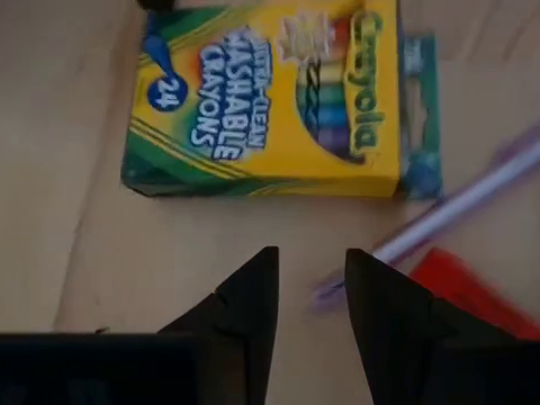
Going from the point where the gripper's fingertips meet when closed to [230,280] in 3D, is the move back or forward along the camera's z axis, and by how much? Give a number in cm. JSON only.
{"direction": "back", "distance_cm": 2.7}

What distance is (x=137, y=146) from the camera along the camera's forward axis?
0.446ft

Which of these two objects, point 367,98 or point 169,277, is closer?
point 367,98

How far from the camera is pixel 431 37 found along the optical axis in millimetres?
146

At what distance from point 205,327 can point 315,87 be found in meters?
0.095

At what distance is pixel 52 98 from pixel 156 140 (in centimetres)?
7.5

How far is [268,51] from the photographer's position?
0.136 metres

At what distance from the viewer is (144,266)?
146 millimetres

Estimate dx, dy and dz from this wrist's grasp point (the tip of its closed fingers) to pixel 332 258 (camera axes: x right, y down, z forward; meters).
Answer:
(0.008, 0.000, 0.025)

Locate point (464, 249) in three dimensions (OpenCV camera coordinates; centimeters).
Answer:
(6.9, 1.7, 12.6)

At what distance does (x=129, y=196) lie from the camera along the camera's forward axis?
15.4cm

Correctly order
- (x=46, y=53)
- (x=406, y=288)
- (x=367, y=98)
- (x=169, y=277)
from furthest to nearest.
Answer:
(x=46, y=53)
(x=169, y=277)
(x=367, y=98)
(x=406, y=288)

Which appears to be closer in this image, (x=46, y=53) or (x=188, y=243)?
(x=188, y=243)

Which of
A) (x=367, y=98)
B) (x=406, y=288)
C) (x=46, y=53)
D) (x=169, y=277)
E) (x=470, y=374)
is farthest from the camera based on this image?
(x=46, y=53)

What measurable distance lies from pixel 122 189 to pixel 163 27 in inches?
2.66

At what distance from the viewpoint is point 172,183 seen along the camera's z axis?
13.2 cm

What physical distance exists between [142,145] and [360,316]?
97 millimetres

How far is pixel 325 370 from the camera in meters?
0.126

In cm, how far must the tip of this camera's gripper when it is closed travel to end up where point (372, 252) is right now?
3.2

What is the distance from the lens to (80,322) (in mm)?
146

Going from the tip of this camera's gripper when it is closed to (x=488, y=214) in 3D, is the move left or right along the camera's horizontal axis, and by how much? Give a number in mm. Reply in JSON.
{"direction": "right", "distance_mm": 64}

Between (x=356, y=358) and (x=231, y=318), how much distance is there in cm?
7.9

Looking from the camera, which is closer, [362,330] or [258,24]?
[362,330]

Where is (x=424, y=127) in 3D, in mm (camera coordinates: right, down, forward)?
(59, -29, 138)

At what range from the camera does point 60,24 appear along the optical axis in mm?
183

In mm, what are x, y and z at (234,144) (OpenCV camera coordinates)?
(-12, -20, 130)

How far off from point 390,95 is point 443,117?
3.3 centimetres
